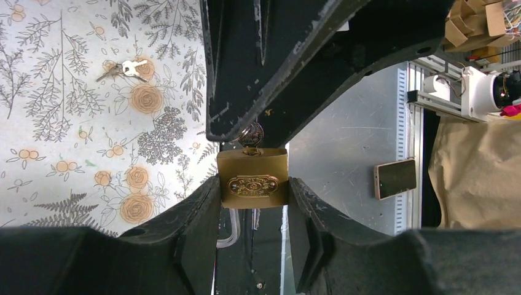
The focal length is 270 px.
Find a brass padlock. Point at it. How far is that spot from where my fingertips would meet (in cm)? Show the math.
Where the fingertips would meet: pixel (257, 183), depth: about 14.9 cm
Brass padlock: pixel (252, 167), depth: about 13.4 cm
Ahead = object depth - fingertip depth = 13.4 - 14.9 = -1.5 cm
Right of the fingertips: about -0.3 cm
Down from the fingertips: about -1.0 cm
Distance = sqrt(ahead^2 + right^2 + down^2) = sqrt((-1.5)^2 + (-0.3)^2 + (-1.0)^2) = 1.8 cm
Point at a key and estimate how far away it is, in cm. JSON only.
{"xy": [114, 70], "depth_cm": 33.5}
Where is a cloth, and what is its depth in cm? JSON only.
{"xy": [474, 167], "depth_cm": 79.7}
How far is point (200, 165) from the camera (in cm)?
39.4
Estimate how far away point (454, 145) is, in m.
0.84
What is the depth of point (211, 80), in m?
0.11
